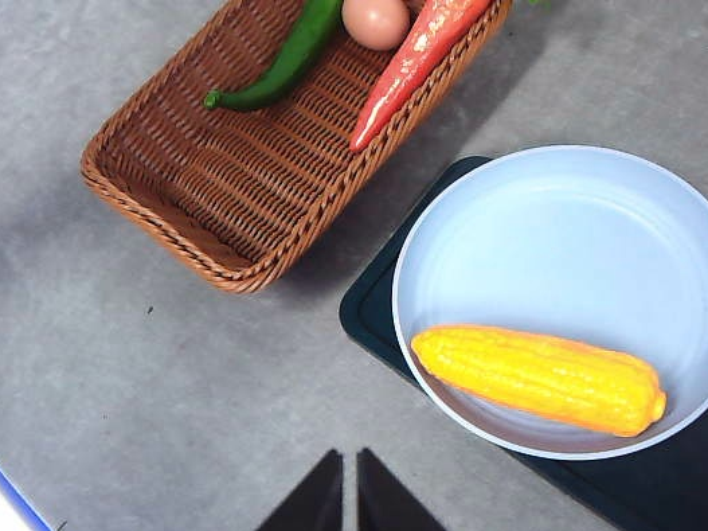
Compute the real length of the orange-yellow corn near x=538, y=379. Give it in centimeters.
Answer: 13.9 cm
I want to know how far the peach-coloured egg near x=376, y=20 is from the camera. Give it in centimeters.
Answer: 44.6 cm
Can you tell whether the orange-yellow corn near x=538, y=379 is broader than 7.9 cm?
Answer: no
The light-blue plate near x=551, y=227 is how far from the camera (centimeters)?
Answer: 40.1 cm
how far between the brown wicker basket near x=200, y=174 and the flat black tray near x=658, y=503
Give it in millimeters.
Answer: 386 mm
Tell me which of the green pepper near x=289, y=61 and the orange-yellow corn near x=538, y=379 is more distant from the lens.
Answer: the green pepper
